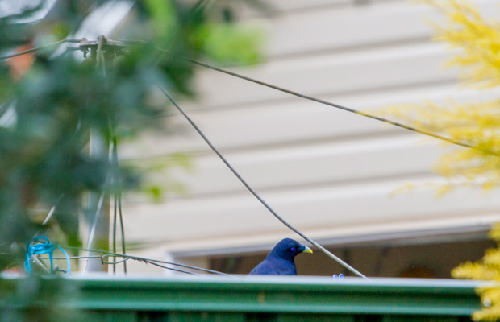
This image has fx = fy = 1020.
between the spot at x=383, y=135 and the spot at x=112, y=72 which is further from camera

The spot at x=383, y=135.

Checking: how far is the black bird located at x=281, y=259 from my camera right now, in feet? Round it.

9 feet.

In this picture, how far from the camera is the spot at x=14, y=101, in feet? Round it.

4 feet.

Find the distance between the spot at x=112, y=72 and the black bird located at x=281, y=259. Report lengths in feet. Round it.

6 feet.

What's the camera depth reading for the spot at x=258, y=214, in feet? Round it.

9 feet.

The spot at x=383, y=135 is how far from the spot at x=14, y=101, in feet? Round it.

6 feet.

